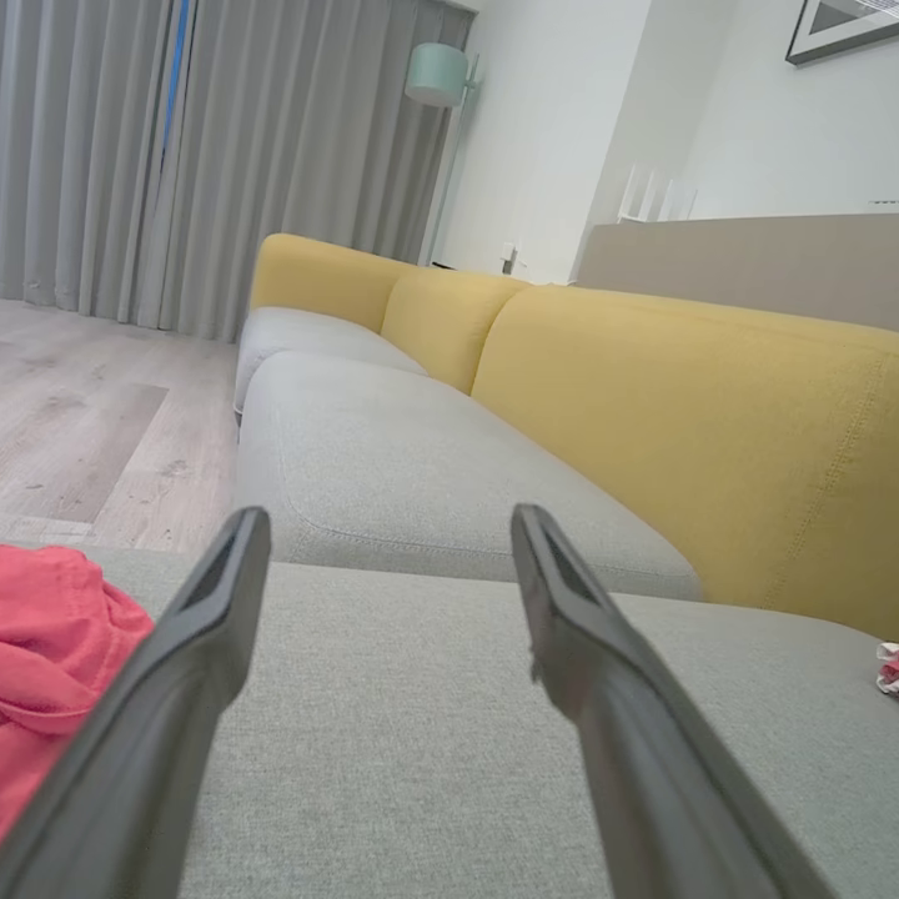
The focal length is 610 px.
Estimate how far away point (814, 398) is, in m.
0.733
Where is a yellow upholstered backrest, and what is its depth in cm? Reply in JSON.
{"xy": [799, 438], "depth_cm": 73.6}
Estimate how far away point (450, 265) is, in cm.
302.3
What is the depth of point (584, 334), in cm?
124.2
